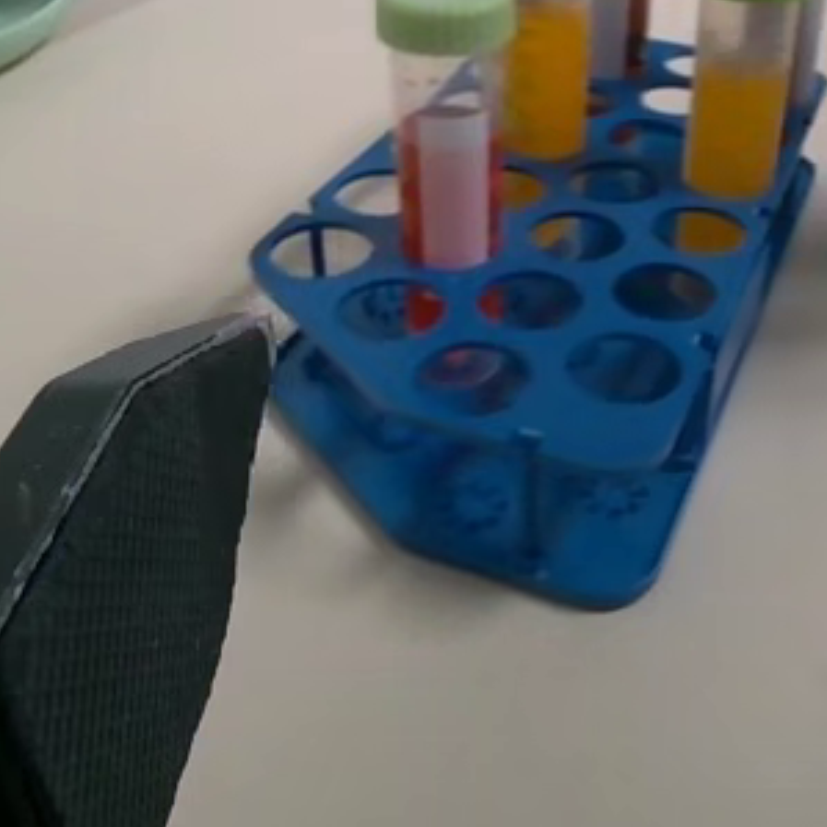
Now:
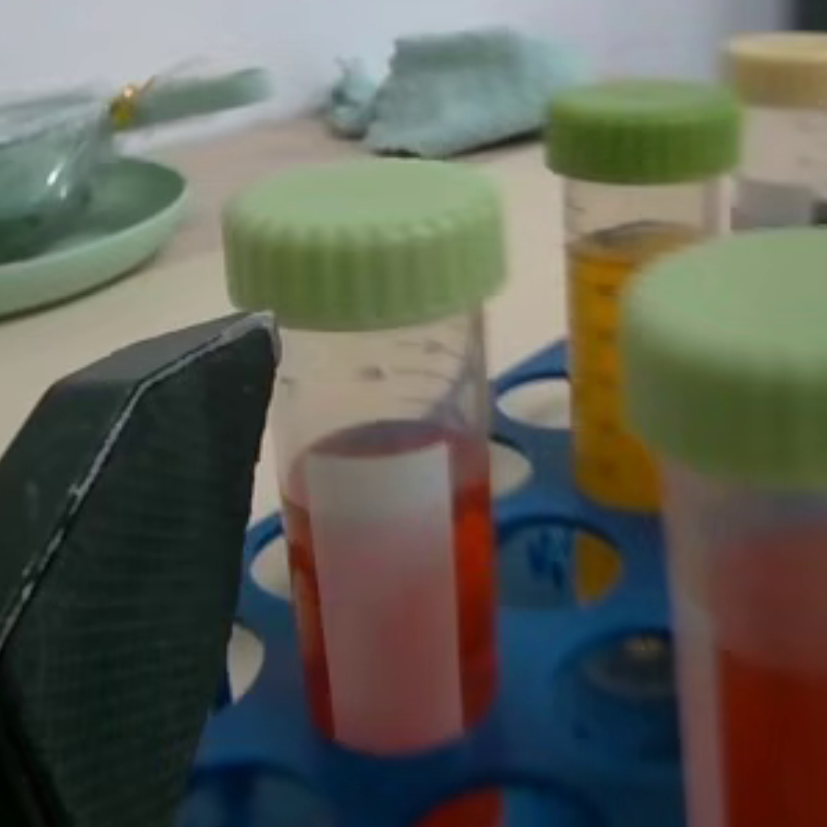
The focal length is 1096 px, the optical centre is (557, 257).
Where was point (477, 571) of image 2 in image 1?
[497, 182]
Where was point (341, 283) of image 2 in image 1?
[447, 35]
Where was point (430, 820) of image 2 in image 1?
[493, 298]
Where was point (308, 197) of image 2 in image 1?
out of view
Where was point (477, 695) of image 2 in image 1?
[498, 246]
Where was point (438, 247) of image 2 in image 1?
[490, 15]
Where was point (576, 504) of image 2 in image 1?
[507, 162]
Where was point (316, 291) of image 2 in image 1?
[434, 40]
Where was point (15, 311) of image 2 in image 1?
out of view
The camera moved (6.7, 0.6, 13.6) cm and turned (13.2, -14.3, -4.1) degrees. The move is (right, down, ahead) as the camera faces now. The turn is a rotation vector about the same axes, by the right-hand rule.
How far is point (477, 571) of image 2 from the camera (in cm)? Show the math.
In image 1: (497, 182)
Lens distortion: small
With the camera's turn undone = (497, 182) rotated by (-13.2, 14.3, 4.1) degrees = (772, 444)
Parallax in x = 772 - 477 = 295 px
Pixels from centre = 772 - 557 = 215 px
Depth = (focal length · move right - pixels from centre · move ahead) / parallax = (1096 · 6.7 - 215 · 13.6) / 295 = (7343.2 - 2924) / 295 = 4419.2 / 295 = 15.0 cm
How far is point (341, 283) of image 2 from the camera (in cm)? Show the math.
In image 1: (447, 35)
Lens distortion: small
With the camera's turn undone = (447, 35) rotated by (-13.2, 14.3, 4.1) degrees = (730, 294)
Parallax in x = 730 - 341 = 389 px
Pixels from centre = 730 - 557 = 173 px
Depth = (focal length · move right - pixels from centre · move ahead) / parallax = (1096 · 6.7 - 173 · 13.6) / 389 = (7343.2 - 2352.8) / 389 = 4990.4 / 389 = 12.8 cm
